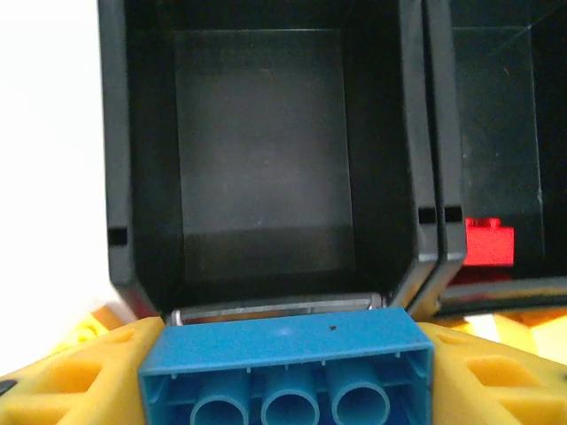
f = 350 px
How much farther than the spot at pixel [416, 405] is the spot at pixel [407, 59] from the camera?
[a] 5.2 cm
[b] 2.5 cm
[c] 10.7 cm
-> a
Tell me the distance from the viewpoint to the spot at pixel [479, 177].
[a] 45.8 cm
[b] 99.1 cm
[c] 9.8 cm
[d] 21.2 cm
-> d
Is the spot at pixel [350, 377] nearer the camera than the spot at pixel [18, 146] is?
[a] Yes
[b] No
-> a
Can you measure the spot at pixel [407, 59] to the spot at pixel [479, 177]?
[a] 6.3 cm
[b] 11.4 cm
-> b
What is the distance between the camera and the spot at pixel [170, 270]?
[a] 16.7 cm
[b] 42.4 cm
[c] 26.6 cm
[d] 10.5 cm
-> a
